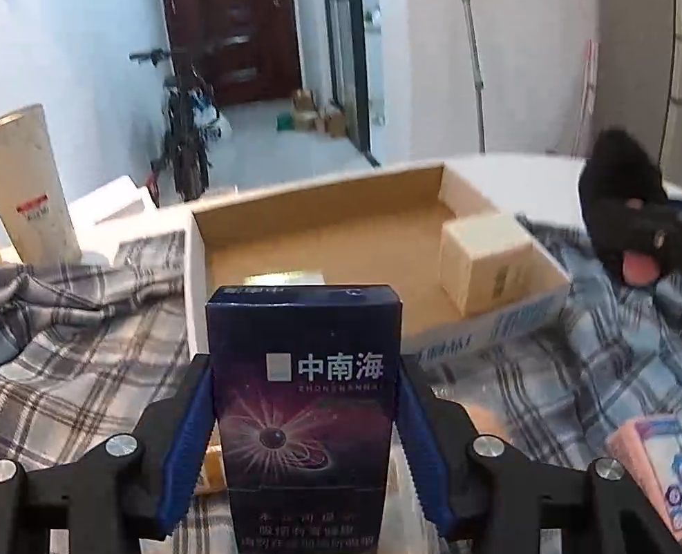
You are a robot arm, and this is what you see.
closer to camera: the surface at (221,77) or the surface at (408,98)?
the surface at (408,98)
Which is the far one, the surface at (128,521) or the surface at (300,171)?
the surface at (300,171)
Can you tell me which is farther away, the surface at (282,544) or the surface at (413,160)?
the surface at (413,160)
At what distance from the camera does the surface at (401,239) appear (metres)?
about 0.4 meters
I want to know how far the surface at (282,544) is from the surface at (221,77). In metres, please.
about 4.1 meters
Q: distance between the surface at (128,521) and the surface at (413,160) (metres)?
about 1.6 meters
